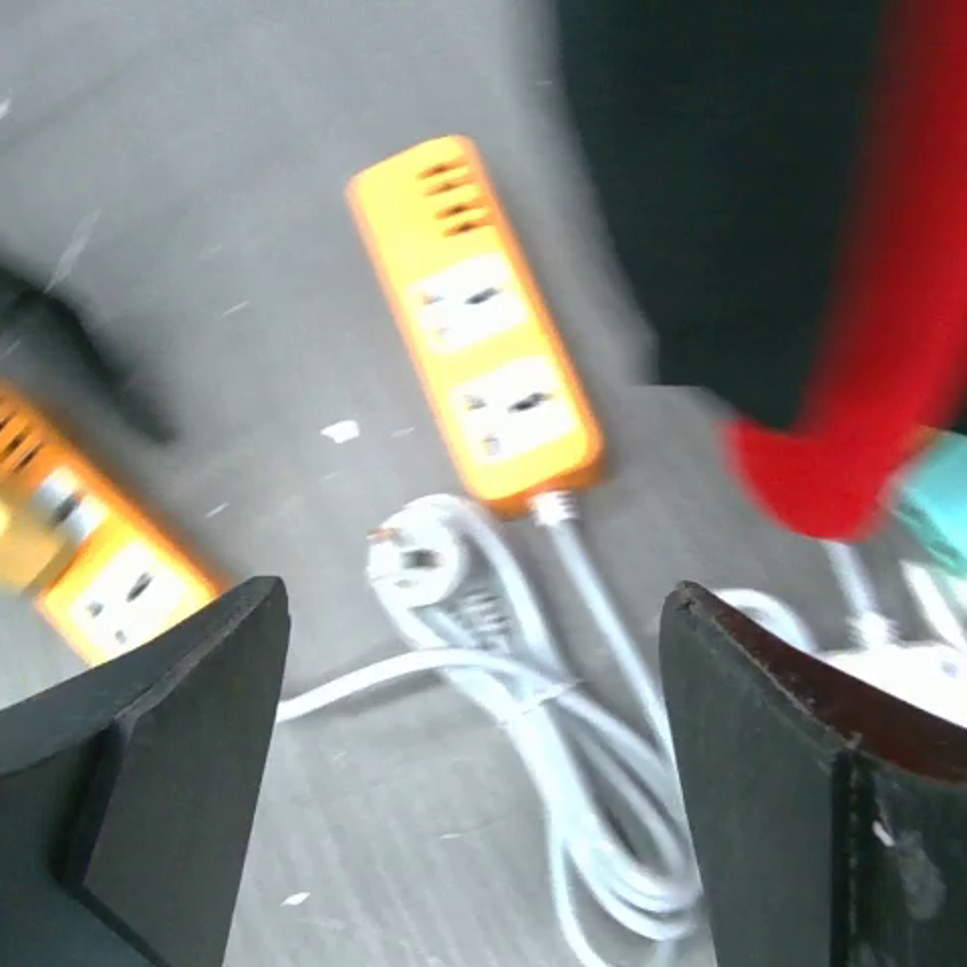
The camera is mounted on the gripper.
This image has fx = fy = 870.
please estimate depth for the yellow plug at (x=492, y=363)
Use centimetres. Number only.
33.2
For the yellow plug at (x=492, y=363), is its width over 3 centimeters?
yes
